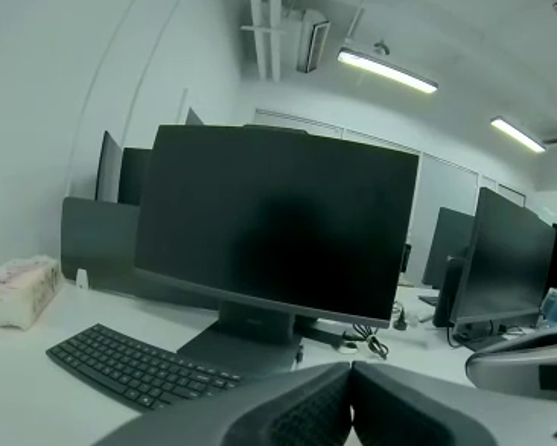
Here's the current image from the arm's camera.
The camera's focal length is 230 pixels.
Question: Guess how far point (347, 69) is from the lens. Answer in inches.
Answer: 116.1

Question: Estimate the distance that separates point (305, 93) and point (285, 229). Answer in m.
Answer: 3.180

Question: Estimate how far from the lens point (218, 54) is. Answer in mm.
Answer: 2116

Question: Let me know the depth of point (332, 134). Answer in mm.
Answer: 3011

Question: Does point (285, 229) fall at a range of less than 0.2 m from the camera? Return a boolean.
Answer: False

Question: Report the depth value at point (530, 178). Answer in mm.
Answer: 2685

